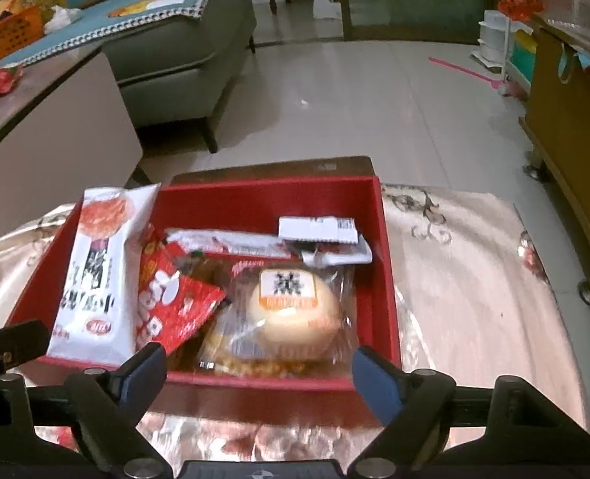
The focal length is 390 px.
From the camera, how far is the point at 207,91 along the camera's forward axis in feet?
2.90

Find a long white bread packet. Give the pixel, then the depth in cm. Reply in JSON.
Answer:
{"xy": [100, 274], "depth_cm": 24.2}

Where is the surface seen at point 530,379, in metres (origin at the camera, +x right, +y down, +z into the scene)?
(0.182, 0.102, 0.246)

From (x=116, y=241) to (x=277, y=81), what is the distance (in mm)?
1244

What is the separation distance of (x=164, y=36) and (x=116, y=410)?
86.6 centimetres

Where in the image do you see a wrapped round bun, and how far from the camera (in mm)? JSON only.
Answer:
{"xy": [292, 316], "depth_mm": 232}

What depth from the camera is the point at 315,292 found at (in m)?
0.24

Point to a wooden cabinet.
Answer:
(589, 138)

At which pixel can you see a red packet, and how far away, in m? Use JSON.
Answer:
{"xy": [169, 306], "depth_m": 0.258}

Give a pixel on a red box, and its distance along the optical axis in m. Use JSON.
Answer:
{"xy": [385, 274], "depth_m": 0.246}

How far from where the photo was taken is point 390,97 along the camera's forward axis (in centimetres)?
118.4

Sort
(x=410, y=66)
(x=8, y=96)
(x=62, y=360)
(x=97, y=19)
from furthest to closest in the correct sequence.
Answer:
(x=410, y=66) → (x=97, y=19) → (x=8, y=96) → (x=62, y=360)

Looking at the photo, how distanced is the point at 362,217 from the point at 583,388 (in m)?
0.24

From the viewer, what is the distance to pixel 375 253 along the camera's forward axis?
291mm

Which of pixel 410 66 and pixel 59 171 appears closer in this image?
pixel 59 171

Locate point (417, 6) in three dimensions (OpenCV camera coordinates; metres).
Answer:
(0.587, -1.082, 1.524)

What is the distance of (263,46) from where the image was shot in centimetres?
170.3

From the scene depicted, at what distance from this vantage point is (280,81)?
1.35 m

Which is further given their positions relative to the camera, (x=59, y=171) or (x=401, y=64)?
(x=401, y=64)

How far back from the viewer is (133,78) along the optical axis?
2.667 feet

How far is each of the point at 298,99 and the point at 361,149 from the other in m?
0.37

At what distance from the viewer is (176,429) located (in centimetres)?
24.8
